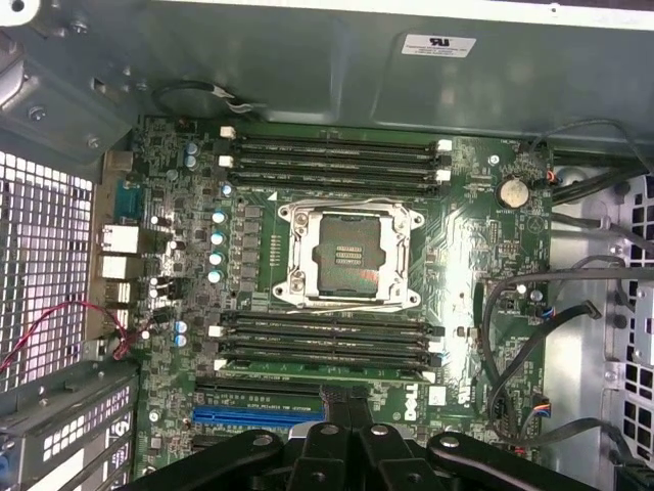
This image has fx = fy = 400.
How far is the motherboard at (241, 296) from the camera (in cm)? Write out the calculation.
Physical span: about 25.8 cm
Endpoints: (107, 296), (482, 296)
Span in pixels = 482 - 107 = 375 px
Depth = focal length * physical span / span in pixels = 400 * 25.8 / 375 = 27.5 cm
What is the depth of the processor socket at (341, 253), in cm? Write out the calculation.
Physical span: about 8.4 cm
Endpoints: (290, 252), (409, 256)
Span in pixels = sqrt((409 - 290)^2 + (256 - 252)^2) = 119 px
Depth = focal length * physical span / span in pixels = 400 * 8.4 / 119 = 28.2 cm
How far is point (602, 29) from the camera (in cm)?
15.4
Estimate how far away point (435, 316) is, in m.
0.283
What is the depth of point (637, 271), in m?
0.216
